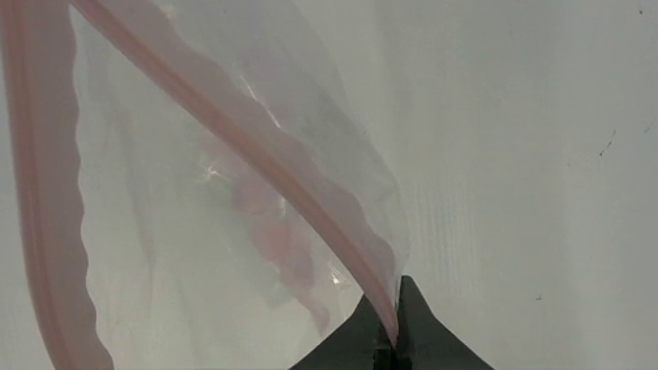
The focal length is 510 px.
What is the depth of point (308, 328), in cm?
36.0
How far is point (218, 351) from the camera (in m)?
0.35
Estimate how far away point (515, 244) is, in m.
0.39
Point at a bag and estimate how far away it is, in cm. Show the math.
Location: (209, 202)
Opposite edges: (14, 152), (348, 105)
Size in pixels = √((348 - 14)² + (152 - 105)²) = 337 px
Real size ≈ 20.9 cm
Distance from the camera = focal length × real size / size in pixels = 510 × 20.9 / 337 = 31.6 cm
